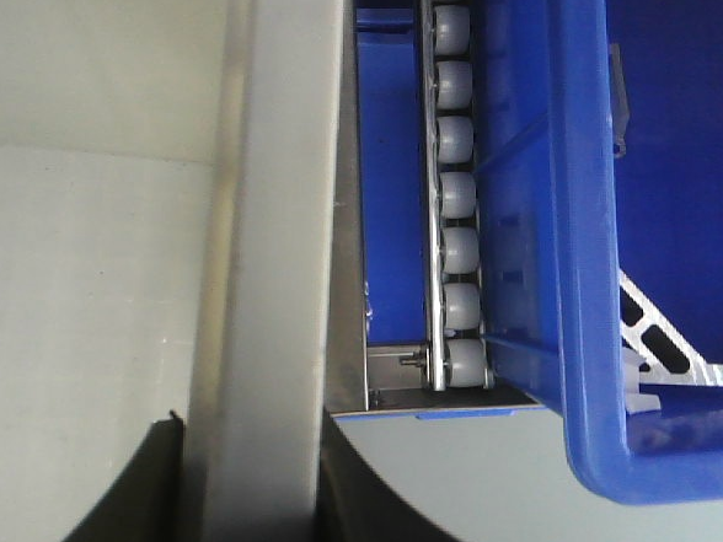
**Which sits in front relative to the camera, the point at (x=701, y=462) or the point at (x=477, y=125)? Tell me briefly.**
Should be the point at (x=701, y=462).

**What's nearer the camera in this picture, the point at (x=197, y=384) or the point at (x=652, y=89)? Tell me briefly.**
It looks like the point at (x=197, y=384) is nearer.

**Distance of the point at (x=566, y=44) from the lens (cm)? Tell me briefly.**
I'd say 18.3 cm.

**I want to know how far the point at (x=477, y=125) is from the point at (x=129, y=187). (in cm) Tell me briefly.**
Somewhere around 20.2 cm.

